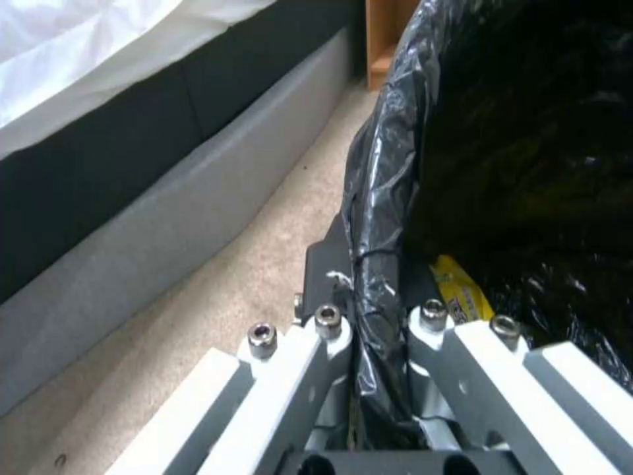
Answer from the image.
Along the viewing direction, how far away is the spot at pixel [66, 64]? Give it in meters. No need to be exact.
0.37 meters
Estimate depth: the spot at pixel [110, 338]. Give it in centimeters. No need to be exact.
58 centimeters
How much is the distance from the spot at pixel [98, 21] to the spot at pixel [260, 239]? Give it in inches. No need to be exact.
16 inches
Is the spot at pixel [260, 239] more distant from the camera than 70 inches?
No
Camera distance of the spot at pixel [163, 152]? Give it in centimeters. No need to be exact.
56 centimeters
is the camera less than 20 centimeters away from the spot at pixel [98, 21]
No
